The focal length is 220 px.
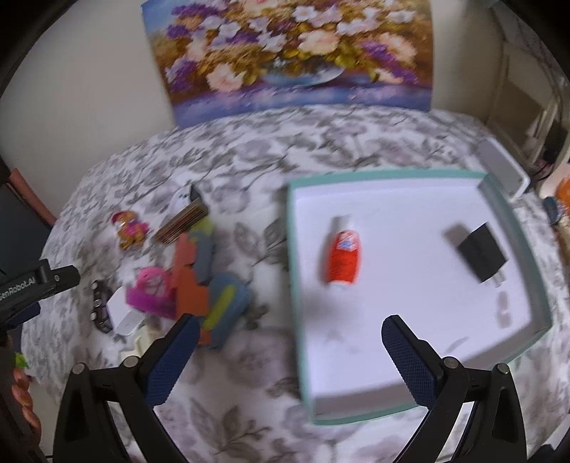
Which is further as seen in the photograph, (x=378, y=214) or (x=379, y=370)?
(x=378, y=214)

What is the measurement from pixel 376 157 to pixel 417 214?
0.112 metres

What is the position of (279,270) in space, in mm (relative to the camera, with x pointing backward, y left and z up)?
(-214, 9, -20)

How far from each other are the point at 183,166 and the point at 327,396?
0.399 m

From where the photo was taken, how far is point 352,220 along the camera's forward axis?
0.752 ft

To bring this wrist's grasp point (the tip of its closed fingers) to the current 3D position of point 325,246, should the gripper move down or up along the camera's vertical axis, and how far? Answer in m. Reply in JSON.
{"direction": "up", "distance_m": 0.041}

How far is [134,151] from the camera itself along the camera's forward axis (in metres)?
0.446

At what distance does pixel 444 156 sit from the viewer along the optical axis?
26.4 cm

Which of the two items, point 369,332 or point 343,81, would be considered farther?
point 343,81

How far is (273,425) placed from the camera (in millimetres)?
142

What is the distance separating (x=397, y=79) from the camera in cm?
30.2

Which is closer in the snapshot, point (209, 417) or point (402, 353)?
point (402, 353)

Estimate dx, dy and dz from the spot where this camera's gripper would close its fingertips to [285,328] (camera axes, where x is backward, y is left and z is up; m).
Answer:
(-0.056, 0.004, -0.032)

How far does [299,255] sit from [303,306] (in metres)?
0.052

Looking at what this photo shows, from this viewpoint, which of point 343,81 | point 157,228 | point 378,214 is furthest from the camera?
point 343,81

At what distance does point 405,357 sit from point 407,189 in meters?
0.222

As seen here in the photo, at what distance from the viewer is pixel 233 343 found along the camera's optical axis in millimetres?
184

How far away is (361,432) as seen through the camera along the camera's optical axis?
5.02 inches

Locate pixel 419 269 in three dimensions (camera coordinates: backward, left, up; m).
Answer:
(-0.187, -0.129, -0.018)

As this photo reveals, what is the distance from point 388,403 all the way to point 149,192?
1.458 ft

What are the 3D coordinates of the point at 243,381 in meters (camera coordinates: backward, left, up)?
(-0.165, 0.039, -0.115)

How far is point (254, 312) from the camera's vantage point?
19.6 centimetres

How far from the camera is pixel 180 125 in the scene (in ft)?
1.400

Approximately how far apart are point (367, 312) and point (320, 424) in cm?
10.2

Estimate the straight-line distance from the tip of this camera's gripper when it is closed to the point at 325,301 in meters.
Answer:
0.069

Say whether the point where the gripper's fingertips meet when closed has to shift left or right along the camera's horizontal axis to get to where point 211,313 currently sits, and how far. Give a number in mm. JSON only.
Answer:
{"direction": "left", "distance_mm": 69}

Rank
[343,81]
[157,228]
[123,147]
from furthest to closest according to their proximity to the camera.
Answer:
[123,147]
[343,81]
[157,228]
